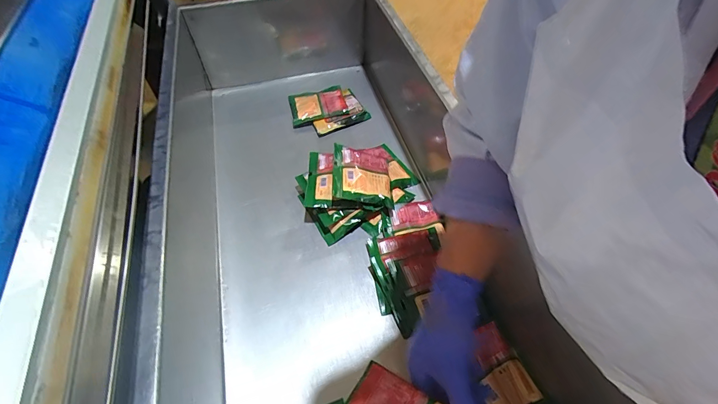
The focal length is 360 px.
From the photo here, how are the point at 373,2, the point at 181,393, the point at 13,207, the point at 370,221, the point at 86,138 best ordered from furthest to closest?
1. the point at 373,2
2. the point at 370,221
3. the point at 181,393
4. the point at 86,138
5. the point at 13,207

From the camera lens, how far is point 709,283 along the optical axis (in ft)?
0.42

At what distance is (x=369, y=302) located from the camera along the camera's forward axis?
2.163 feet

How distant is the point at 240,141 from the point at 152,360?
2.001 ft

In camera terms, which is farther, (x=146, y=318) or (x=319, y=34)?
(x=319, y=34)

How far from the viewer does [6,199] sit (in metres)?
0.29

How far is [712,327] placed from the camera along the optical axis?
14.0cm

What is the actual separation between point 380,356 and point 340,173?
13.79 inches

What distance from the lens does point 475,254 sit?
35.9cm

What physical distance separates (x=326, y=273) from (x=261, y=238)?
0.510ft

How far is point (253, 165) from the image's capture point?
0.85 m

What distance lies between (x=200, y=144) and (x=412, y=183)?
54.5 cm

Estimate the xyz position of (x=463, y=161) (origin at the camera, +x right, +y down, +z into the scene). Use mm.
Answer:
(111, -43, 381)

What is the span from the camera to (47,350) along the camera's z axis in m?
0.26

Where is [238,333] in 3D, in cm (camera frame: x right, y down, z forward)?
(-21.0, 22.9, 62.3)

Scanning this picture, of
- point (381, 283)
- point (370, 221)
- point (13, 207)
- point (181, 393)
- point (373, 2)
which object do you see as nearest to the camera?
point (13, 207)

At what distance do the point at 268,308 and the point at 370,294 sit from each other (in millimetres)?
188

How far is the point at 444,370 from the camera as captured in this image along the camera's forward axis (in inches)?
12.93

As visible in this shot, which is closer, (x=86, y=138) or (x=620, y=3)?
(x=620, y=3)

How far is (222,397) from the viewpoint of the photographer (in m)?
0.56

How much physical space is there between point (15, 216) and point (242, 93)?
751 mm

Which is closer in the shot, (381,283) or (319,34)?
(381,283)

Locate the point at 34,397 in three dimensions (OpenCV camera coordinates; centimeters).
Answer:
(-21.2, 12.8, 23.4)
